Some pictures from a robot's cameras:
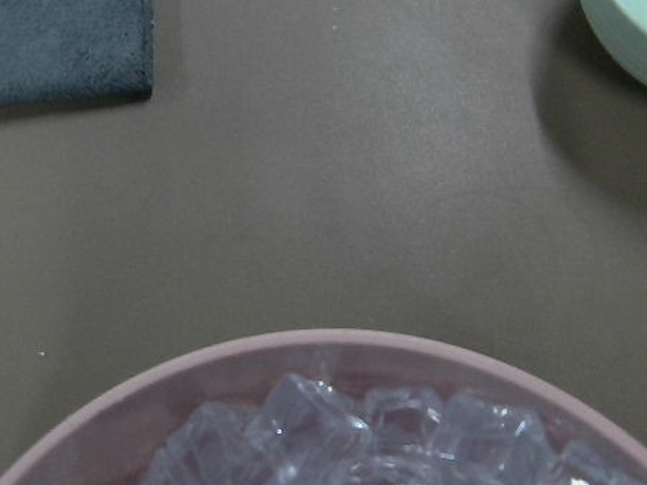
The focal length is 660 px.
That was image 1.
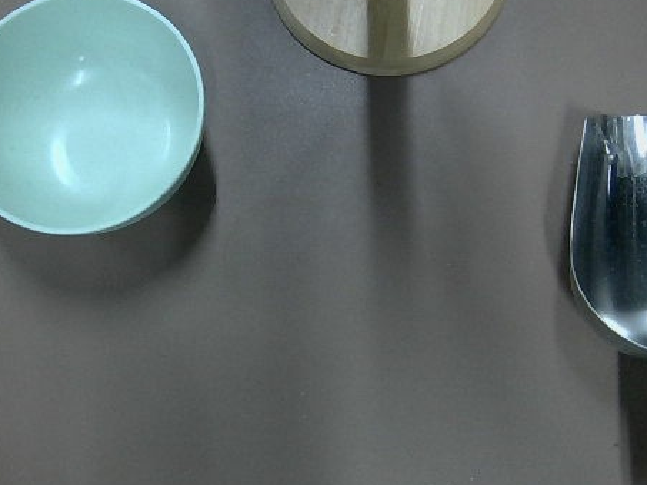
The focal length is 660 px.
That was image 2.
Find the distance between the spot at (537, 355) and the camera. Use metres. 0.366 meters.
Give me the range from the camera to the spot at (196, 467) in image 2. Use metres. 0.360 meters.
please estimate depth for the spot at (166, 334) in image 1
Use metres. 0.257 meters.
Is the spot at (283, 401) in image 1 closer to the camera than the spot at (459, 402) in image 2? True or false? True.
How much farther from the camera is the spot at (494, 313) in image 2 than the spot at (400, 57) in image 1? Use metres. 0.088 meters.
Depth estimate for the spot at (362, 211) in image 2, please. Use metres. 0.385 meters.
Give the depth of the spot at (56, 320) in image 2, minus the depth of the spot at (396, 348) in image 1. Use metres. 0.202 meters.
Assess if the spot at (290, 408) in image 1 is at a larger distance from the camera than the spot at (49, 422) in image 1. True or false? False.
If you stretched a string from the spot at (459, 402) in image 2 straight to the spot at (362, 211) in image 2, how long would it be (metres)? 0.120 meters.
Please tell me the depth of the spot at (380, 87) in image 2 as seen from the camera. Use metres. 0.400 meters.
